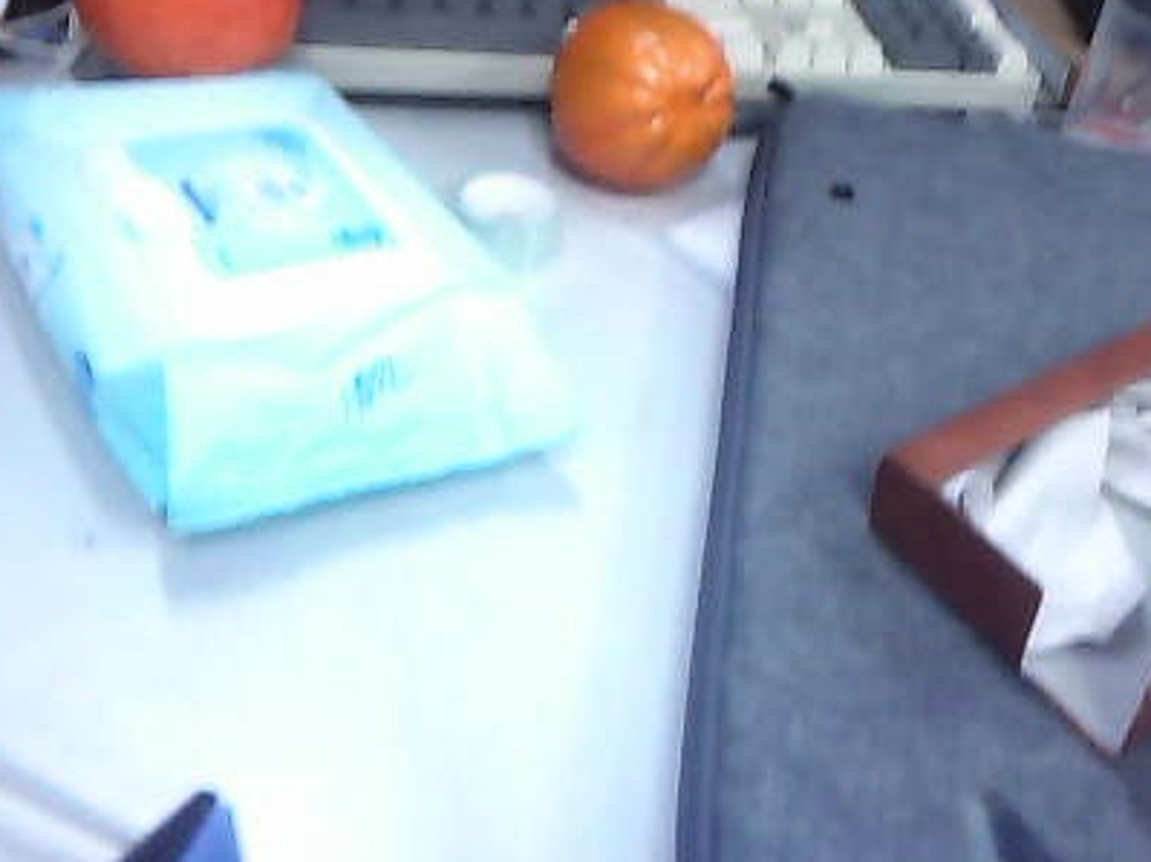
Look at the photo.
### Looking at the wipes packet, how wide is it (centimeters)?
12 cm

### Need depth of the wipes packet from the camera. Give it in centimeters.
38 cm

